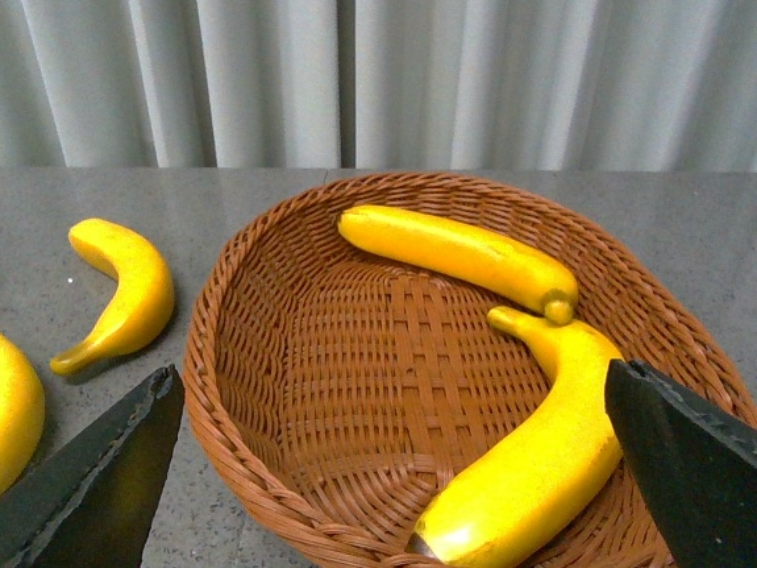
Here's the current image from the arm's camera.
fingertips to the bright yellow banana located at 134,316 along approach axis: 199 mm
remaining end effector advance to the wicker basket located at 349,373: 165 mm
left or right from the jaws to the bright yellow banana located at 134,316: left
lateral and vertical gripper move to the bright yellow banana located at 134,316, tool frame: 140 mm to the left and 133 mm down
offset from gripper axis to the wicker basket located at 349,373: 1 mm to the left and 150 mm down
